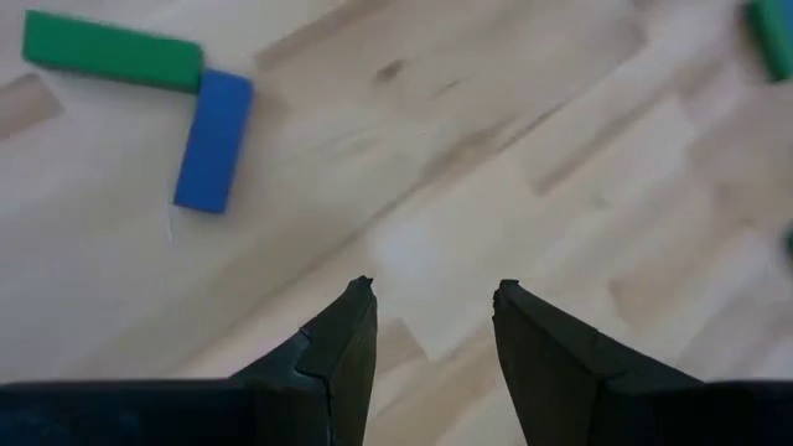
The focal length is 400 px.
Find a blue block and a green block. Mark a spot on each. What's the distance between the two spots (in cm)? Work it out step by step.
Blue block: pixel (227, 88), depth ≈ 21.2 cm
Green block: pixel (117, 53), depth ≈ 19.8 cm
Offset in the image plane ≈ 5.1 cm
Depth offset = 21.2 - 19.8 = 1.4 cm
Straight-line distance = √(offset in the image plane² + depth offset²) = √(5.1² + 1.4²) = 5.3 cm
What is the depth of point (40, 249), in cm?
20.2
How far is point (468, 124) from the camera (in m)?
0.27
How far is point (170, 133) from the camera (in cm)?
21.8
